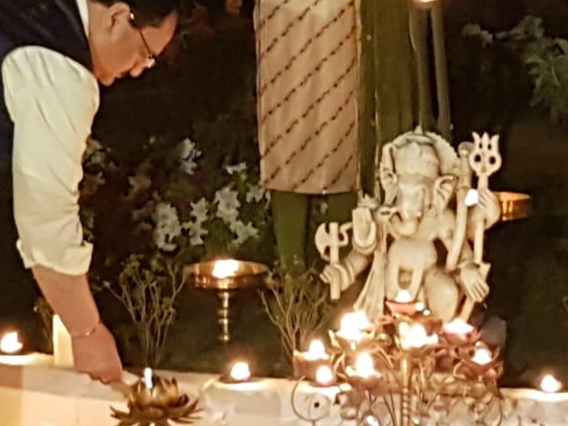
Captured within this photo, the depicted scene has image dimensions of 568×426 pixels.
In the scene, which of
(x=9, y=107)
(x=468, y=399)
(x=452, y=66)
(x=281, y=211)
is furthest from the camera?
(x=452, y=66)

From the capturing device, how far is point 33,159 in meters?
3.75

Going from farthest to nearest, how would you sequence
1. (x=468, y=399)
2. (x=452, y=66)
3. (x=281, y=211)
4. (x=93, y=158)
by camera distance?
(x=452, y=66) > (x=93, y=158) > (x=281, y=211) > (x=468, y=399)

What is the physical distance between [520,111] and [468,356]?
4860 millimetres

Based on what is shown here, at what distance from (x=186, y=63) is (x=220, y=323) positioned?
4.83 metres

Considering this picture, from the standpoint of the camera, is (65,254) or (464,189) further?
(464,189)

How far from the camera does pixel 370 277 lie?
4.90 metres

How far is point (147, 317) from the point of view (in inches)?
220

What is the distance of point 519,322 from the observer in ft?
19.0

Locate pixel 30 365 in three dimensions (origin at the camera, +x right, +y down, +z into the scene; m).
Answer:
(-0.76, 0.46, 5.14)

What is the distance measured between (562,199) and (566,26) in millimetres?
4728

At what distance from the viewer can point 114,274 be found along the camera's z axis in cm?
622

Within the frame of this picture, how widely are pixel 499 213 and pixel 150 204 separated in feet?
6.64

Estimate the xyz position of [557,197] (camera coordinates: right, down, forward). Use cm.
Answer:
(117, -7, 737)

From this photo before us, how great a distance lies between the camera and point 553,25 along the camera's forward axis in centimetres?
1194

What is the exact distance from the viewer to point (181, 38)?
997cm

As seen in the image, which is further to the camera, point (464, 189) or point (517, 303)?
point (517, 303)

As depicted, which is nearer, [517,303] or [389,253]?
[389,253]

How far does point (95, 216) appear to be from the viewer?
6.59 meters

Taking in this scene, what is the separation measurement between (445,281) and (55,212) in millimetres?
1393

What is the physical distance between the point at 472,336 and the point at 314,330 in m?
0.93

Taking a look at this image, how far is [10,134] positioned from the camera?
382cm

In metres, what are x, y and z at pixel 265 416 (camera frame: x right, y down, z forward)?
(-0.05, 0.58, 4.87)
